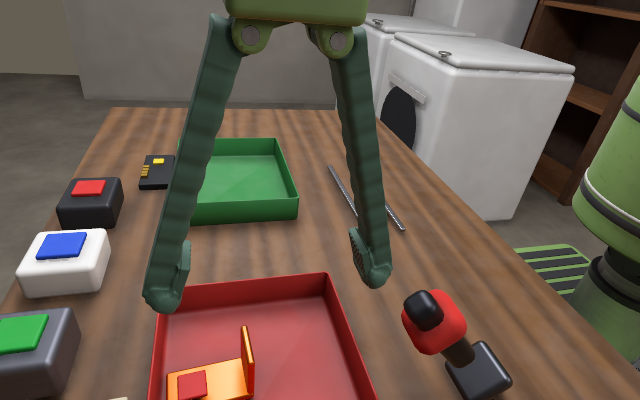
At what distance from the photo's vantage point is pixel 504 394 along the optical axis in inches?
17.88

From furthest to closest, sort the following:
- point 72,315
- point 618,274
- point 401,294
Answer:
1. point 618,274
2. point 401,294
3. point 72,315

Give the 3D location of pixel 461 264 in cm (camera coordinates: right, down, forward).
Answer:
(24.3, 11.1, 65.2)

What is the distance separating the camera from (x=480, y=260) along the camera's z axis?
2.187ft

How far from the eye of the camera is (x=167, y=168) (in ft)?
2.606

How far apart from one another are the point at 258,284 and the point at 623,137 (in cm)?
65.2

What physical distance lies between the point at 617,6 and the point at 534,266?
8.055 ft

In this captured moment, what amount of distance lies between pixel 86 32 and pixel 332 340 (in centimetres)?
342.5

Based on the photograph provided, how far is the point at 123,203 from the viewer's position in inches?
27.53

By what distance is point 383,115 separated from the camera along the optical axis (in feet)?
7.418

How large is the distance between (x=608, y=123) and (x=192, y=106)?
2673mm

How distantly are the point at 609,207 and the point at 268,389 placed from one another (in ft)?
2.100

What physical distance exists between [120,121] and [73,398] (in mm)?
786

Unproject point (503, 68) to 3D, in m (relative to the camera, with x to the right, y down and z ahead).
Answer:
(0.822, -0.589, 1.699)

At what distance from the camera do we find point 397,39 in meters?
2.137

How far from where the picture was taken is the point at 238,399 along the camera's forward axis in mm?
406

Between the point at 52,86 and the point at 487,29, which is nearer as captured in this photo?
the point at 487,29

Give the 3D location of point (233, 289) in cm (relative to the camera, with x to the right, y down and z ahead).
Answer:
(-11.4, 11.8, 50.2)

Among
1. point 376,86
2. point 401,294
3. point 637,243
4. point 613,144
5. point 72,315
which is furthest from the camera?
point 376,86

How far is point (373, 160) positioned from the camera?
0.250 m

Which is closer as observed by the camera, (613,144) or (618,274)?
(613,144)

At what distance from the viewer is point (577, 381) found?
0.480 metres

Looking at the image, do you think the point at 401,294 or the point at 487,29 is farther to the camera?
the point at 487,29
